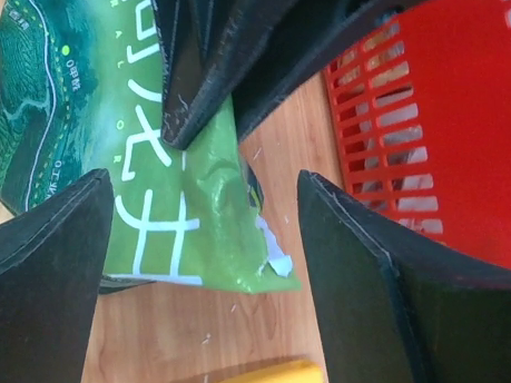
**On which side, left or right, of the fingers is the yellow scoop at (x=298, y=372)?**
right

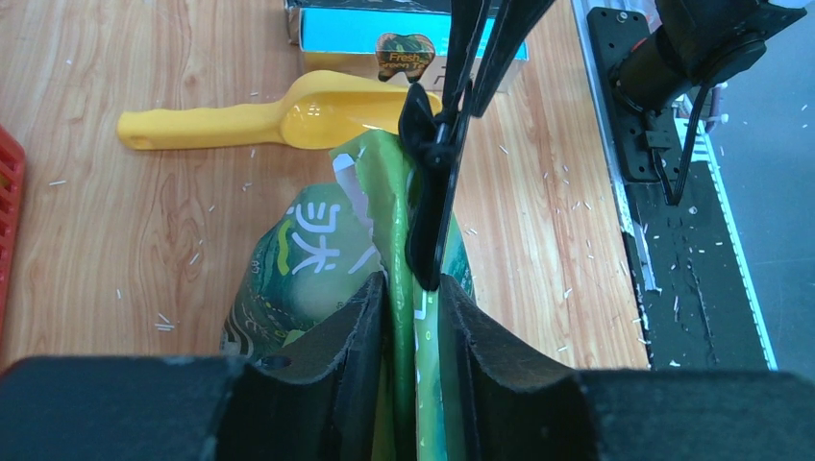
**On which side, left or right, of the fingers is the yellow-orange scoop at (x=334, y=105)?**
left

